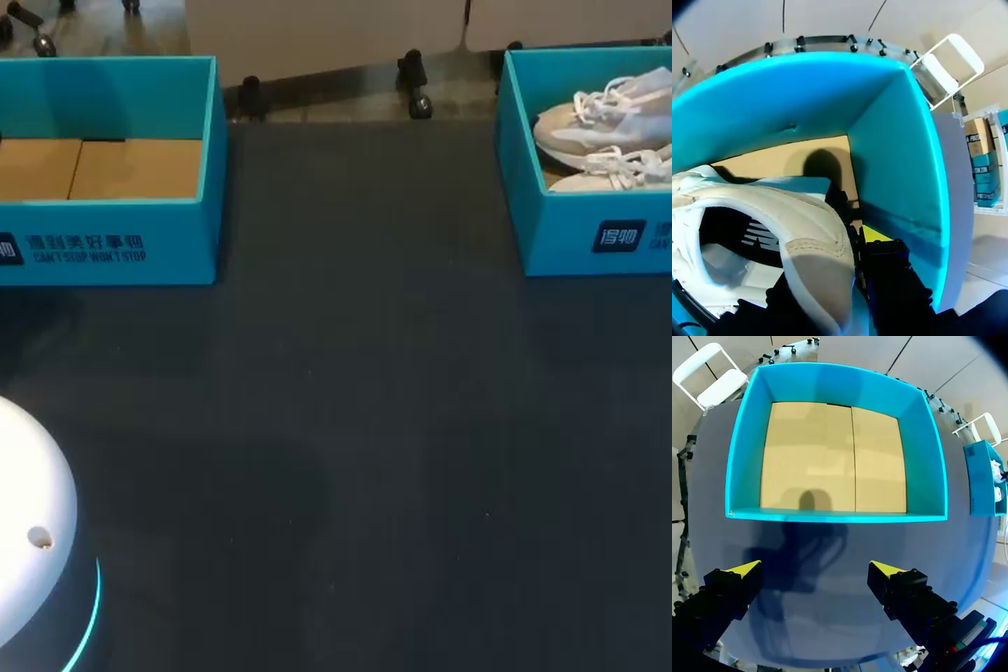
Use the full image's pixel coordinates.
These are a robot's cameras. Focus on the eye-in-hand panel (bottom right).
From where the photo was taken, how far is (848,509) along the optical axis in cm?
33.2

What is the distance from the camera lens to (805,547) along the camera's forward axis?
31.3 centimetres

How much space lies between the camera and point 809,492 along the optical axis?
31.4 centimetres

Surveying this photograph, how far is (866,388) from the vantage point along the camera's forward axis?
10.50 inches

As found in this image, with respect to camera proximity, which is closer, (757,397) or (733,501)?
(733,501)

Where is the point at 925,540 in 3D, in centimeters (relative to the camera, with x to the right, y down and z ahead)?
(26.5, 10.7, 38.7)

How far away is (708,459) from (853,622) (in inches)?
24.24

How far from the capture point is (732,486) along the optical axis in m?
0.16

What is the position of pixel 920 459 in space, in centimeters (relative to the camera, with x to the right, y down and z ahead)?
(19.5, -10.3, 30.3)

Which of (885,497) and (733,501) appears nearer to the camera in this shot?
(733,501)

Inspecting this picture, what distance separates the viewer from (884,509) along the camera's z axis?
1.151 ft

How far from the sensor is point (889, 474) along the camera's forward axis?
35.7 cm

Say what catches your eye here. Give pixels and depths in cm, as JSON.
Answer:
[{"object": "spare box", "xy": [835, 517], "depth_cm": 18.6}]

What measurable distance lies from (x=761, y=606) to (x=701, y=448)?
1.552 ft

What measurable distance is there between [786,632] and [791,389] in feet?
2.15

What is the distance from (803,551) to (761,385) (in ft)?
1.24

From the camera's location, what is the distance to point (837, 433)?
0.33 metres

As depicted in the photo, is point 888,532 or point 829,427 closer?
point 829,427
